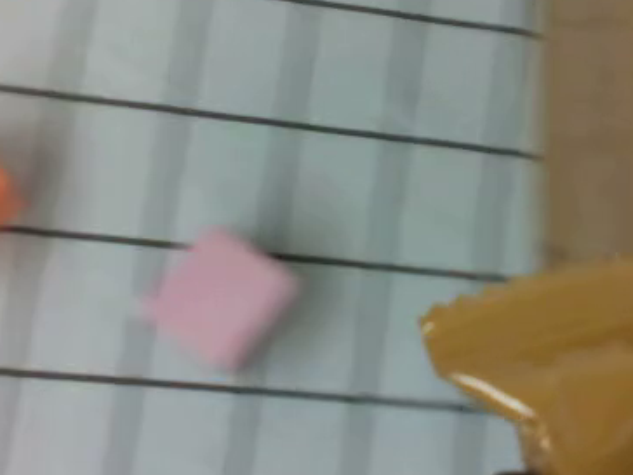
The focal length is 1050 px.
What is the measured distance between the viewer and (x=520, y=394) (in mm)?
105

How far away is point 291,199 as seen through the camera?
14.53 inches

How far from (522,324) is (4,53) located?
0.30 metres

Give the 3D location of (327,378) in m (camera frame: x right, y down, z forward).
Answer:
(0.004, 0.048, 0.358)

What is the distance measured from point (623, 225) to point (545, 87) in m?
0.10

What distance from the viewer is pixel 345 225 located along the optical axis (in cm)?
36.9

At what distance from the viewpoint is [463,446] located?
14.12 inches

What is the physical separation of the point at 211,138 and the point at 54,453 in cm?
11.8

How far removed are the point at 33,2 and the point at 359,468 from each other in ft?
0.64

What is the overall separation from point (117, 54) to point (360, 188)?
0.315 ft

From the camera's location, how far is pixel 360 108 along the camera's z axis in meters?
0.38

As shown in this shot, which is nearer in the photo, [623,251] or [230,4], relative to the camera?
[623,251]

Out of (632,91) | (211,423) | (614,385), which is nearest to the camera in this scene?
(614,385)

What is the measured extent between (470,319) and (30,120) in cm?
28.1

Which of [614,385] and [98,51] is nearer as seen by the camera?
[614,385]

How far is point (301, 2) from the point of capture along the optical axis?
38.3 centimetres

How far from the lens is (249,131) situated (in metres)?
0.37

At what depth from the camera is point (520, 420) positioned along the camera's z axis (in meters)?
0.10

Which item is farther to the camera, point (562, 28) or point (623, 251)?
point (562, 28)

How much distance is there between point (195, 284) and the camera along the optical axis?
1.069ft

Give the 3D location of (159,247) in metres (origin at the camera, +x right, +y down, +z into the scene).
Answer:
(-0.053, 0.004, 0.361)

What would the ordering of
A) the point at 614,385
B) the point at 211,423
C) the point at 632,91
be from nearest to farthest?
the point at 614,385 < the point at 632,91 < the point at 211,423

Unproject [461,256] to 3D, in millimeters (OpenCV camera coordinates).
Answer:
(51, 7, 371)
